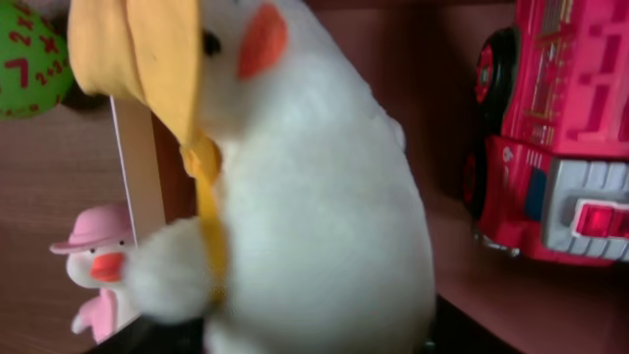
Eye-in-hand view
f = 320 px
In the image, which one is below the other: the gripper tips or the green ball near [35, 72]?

the gripper tips

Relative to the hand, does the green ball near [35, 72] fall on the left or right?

left

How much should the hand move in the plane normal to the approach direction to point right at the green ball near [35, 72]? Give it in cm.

left 14.4 and up 5.2

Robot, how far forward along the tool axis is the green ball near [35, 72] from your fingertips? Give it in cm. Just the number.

9.8

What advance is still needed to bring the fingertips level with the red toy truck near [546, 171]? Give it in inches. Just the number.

0.4

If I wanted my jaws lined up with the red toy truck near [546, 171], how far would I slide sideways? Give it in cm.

right 6.6

